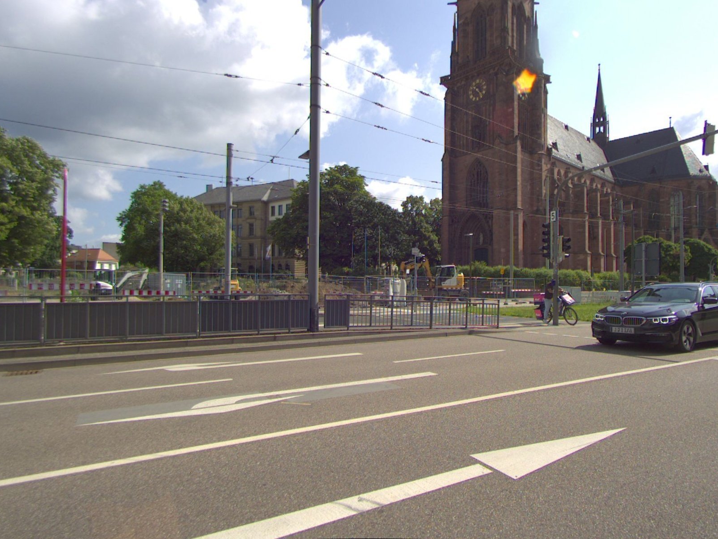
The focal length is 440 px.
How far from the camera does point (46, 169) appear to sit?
54.5 meters

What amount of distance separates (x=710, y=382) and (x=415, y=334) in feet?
23.4

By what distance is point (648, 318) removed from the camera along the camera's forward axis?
31.2ft

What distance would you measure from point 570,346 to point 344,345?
16.5 feet

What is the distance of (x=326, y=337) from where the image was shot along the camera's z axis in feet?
36.2

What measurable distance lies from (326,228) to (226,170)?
4253cm

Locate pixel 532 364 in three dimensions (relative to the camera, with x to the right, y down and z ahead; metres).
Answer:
(3.02, 1.58, 7.58)

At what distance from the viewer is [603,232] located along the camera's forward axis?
7088 cm

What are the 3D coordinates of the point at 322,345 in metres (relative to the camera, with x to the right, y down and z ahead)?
(-0.87, 1.74, 10.65)

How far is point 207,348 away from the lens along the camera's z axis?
31.6 feet

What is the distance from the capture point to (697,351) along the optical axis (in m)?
8.67

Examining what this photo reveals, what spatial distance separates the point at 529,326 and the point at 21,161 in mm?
62601

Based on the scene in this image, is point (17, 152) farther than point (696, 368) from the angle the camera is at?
Yes

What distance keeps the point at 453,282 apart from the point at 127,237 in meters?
66.0

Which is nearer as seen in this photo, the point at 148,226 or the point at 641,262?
the point at 641,262

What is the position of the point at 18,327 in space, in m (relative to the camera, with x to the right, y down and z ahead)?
(-6.47, 1.06, 8.59)

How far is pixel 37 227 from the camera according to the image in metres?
53.3

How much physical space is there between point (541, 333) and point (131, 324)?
1038cm

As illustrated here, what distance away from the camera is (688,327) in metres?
9.35

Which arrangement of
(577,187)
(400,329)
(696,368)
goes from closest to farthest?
(696,368) < (400,329) < (577,187)

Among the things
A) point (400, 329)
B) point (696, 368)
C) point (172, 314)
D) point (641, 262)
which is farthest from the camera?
point (641, 262)

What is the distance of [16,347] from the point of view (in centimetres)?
849
